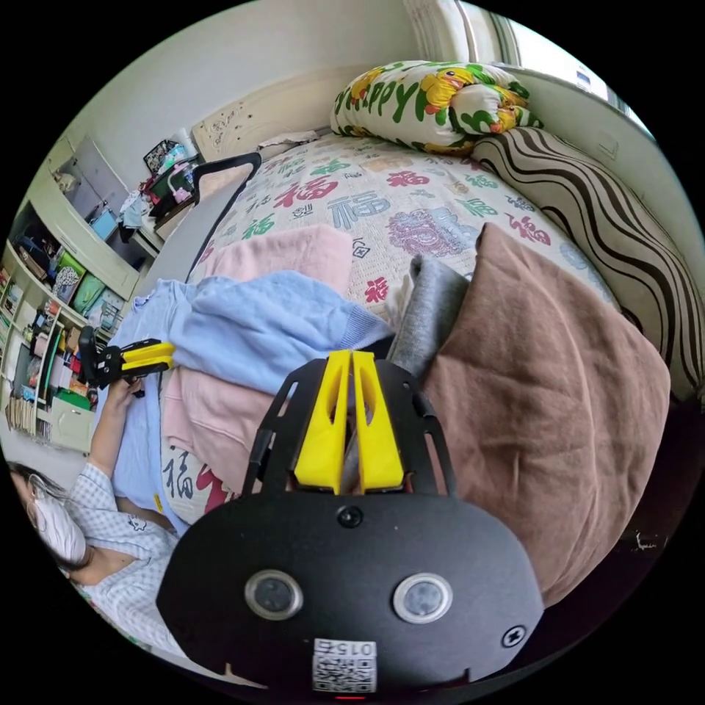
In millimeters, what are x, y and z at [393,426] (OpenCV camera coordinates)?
(15, 26, 75)

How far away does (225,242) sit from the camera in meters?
0.499

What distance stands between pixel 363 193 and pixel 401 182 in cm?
12.1

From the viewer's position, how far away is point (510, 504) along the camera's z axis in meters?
0.090

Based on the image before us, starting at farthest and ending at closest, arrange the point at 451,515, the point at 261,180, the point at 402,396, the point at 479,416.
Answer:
the point at 261,180 > the point at 479,416 > the point at 402,396 > the point at 451,515

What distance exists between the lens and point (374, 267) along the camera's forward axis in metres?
0.327

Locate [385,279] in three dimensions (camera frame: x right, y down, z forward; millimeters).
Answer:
(51, -122, 310)

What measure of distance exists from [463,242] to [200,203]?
1.498 m

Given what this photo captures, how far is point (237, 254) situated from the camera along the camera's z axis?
31.1 centimetres

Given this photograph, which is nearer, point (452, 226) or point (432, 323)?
point (432, 323)

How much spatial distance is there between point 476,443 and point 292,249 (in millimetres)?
308

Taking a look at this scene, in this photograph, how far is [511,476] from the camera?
9.6cm

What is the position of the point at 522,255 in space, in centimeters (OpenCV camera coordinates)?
(14.3, -8.6, 12.7)

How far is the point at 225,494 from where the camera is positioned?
0.782ft

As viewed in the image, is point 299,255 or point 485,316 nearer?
point 485,316

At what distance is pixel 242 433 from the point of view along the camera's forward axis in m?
0.209

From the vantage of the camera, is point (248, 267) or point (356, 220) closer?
point (248, 267)

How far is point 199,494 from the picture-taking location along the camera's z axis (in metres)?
0.245

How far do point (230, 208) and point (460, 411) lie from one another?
1021mm

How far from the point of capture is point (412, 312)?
0.157 meters

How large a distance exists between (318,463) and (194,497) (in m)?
0.381

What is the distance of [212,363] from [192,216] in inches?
48.50

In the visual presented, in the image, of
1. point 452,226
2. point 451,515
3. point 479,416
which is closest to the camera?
point 451,515
